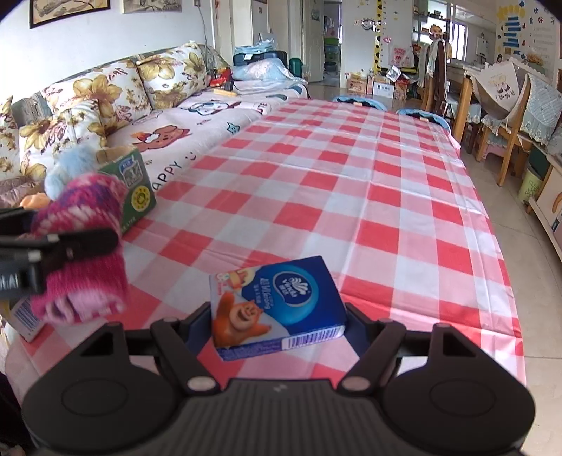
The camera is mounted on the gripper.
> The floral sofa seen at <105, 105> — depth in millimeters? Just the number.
815
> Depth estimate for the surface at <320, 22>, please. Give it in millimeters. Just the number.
3363
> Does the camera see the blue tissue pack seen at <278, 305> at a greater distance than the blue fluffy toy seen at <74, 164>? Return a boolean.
false
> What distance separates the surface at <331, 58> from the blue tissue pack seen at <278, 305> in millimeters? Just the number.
5573
